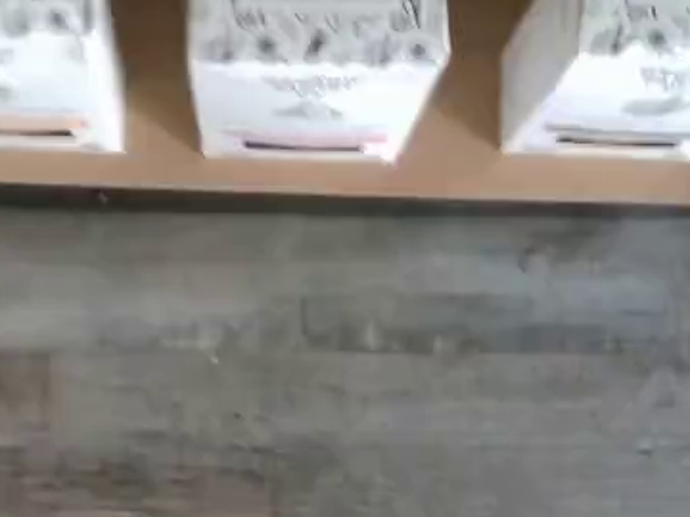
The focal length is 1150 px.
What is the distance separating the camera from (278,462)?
0.752 m

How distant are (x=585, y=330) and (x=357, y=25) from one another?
328 millimetres

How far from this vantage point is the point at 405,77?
1.838 feet

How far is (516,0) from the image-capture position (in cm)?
75.0

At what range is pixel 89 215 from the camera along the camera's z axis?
30.49 inches

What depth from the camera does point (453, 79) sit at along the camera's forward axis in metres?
0.739

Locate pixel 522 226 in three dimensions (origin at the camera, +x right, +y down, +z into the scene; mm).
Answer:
(121, -21, 799)

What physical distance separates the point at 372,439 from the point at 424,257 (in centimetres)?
12.9

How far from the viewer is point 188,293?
77.1 cm

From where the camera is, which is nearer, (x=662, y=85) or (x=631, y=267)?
(x=662, y=85)

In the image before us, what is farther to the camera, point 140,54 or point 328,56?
point 140,54

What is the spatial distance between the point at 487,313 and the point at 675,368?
5.14 inches

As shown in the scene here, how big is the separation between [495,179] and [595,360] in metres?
0.150

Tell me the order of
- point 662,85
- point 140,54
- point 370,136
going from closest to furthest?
point 662,85, point 370,136, point 140,54

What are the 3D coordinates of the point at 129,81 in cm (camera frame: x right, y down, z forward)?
(-13.5, -11.0, 72.2)

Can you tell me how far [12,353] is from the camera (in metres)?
0.752

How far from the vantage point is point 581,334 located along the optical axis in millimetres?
788

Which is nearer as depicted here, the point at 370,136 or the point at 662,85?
the point at 662,85

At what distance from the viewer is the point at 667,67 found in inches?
22.40

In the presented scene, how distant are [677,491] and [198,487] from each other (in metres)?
0.317

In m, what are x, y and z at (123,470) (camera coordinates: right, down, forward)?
(-0.145, 0.138, 0.744)

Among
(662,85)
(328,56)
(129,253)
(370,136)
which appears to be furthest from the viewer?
(129,253)

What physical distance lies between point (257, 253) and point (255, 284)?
21 millimetres
